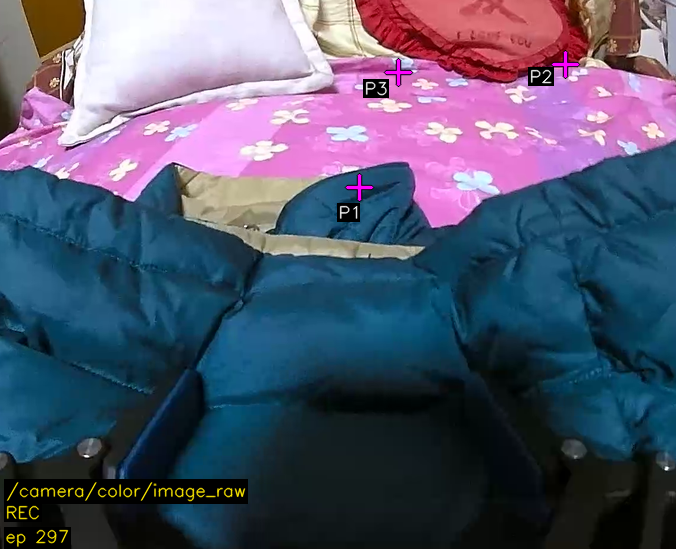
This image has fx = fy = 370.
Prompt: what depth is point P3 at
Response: 0.513 meters

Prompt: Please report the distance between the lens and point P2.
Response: 0.507 meters

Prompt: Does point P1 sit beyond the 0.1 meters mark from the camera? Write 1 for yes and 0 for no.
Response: 1

